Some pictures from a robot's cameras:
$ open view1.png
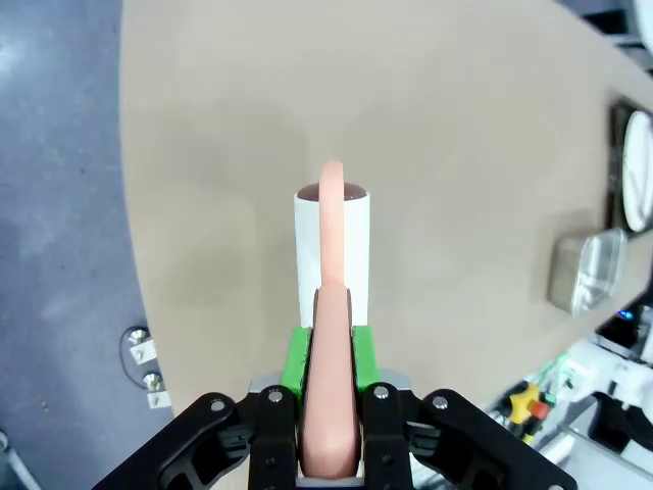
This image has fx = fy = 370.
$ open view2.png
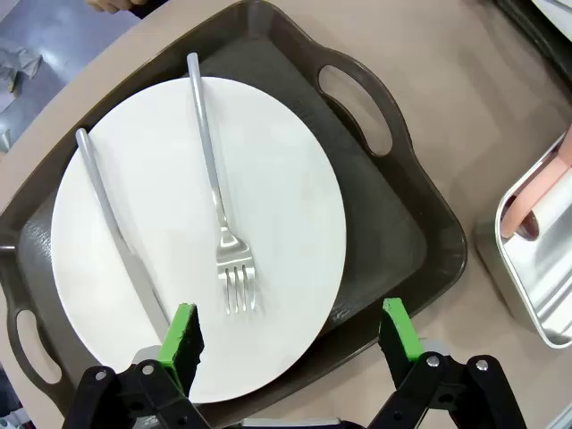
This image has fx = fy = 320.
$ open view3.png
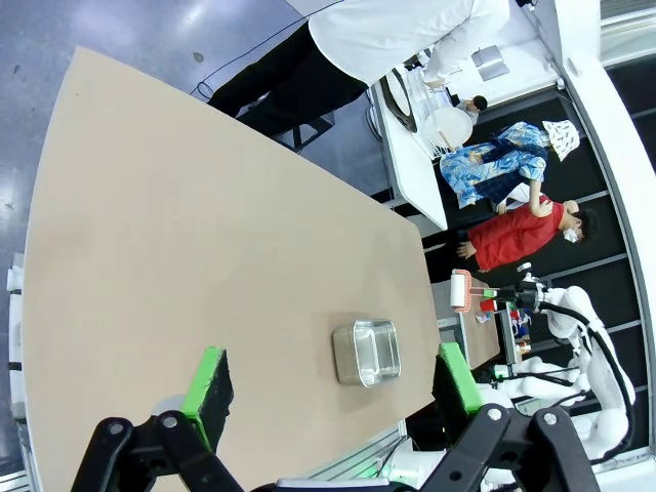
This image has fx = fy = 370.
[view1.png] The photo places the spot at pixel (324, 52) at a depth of 271 mm.
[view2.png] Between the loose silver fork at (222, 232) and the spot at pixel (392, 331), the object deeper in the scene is the loose silver fork at (222, 232).
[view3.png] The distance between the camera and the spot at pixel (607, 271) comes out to 3780 mm.
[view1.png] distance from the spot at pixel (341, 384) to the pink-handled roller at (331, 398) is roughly 7 mm
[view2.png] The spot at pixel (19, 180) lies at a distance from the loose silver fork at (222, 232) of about 274 mm.
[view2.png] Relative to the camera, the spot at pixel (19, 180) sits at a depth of 284 mm.
